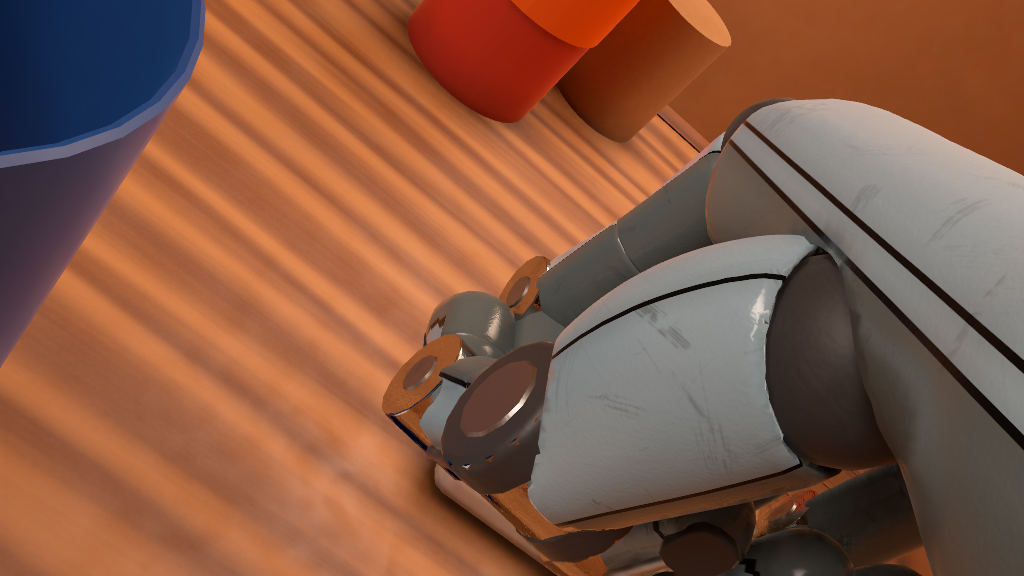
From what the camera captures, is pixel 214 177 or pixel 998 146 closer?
pixel 214 177

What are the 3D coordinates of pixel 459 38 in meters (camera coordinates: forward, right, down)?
(0.736, -0.040, -0.188)

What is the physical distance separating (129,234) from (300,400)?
114 mm

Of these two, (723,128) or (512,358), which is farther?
(723,128)

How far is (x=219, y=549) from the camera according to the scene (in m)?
0.400

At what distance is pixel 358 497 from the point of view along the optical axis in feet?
1.520

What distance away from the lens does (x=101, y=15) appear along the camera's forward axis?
240 millimetres

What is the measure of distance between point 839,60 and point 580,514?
2.848m

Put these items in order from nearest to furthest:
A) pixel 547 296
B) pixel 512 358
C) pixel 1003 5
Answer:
pixel 512 358
pixel 547 296
pixel 1003 5

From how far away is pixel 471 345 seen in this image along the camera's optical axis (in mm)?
172

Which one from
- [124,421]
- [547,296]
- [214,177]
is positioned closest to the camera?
[547,296]

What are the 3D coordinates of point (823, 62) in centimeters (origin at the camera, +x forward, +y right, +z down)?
(275.3, 87.9, -63.6)

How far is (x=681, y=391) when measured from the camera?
0.110 m

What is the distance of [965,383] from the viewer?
76 mm

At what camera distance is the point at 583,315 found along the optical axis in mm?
127

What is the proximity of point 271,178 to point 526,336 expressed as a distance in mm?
409

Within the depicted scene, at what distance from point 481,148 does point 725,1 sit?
217.7 centimetres

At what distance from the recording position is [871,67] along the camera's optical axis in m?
2.735

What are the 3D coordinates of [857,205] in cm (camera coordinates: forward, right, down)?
(10.7, 3.8, -0.9)

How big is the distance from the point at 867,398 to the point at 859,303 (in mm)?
10

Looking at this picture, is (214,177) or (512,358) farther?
(214,177)

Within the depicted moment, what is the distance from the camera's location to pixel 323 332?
0.513 m
